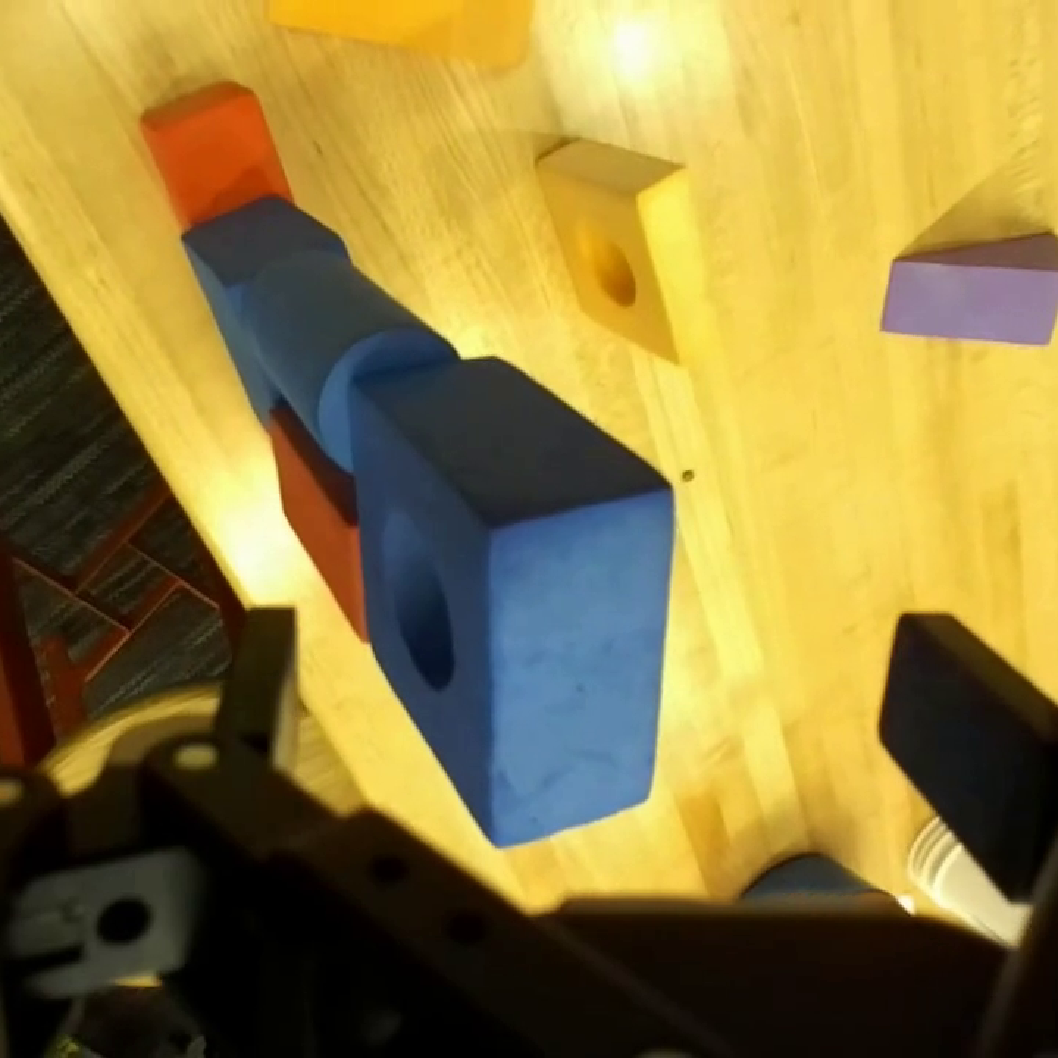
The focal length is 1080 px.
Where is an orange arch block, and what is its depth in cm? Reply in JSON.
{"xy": [203, 130], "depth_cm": 35.3}
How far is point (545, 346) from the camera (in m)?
0.48
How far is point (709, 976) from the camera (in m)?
0.09
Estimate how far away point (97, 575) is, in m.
1.46
